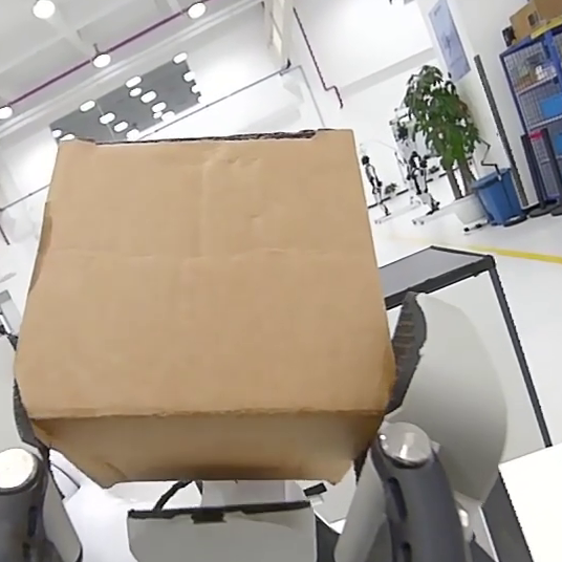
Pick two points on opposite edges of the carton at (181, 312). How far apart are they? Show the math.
Actual size ≈ 7.3 cm
Edge pixels: (23, 321), (384, 302)
Size in pixels = √((384 − 23)² + (321 − 302)²) = 361 px
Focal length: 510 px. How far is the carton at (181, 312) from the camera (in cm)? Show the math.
Depth = focal length × actual size ÷ size in pixels = 510 × 7.3 ÷ 361 = 10.3 cm
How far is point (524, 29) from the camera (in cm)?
406.1
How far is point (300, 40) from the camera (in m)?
6.682
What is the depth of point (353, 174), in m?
0.116
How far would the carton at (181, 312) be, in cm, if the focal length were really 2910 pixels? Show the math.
Depth = focal length × actual size ÷ size in pixels = 2910 × 7.3 ÷ 361 = 58.8 cm
